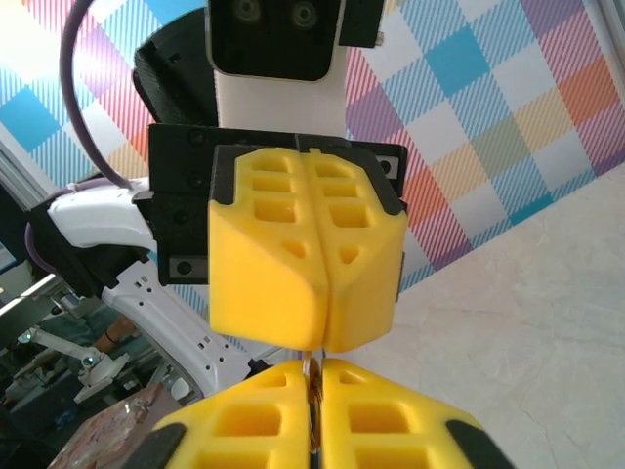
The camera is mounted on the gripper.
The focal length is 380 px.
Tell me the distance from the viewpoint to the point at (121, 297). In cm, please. approximately 43.7 cm
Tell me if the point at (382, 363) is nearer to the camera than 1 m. yes
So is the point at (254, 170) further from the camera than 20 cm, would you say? no
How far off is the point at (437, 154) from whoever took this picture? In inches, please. approximately 28.3 in
